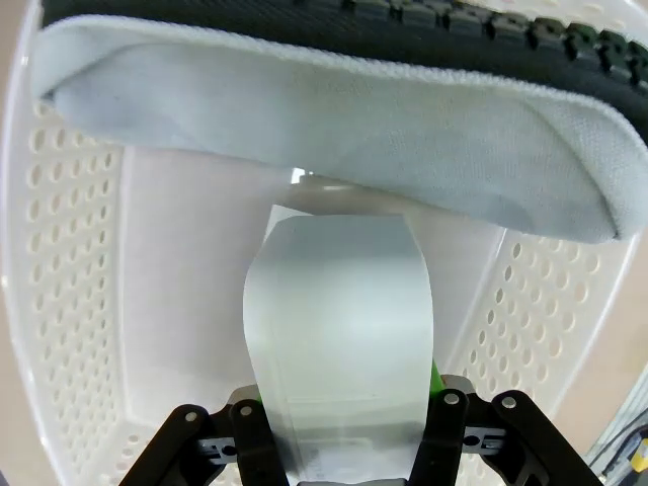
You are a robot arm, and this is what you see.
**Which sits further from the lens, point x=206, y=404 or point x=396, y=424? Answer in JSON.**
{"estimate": "point x=206, y=404"}

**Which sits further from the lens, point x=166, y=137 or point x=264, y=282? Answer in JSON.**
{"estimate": "point x=166, y=137"}

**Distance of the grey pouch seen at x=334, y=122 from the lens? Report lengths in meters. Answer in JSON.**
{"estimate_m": 0.087}

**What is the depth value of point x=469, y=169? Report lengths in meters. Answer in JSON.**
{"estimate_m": 0.093}

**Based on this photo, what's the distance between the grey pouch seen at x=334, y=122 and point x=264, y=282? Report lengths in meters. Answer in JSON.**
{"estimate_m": 0.043}

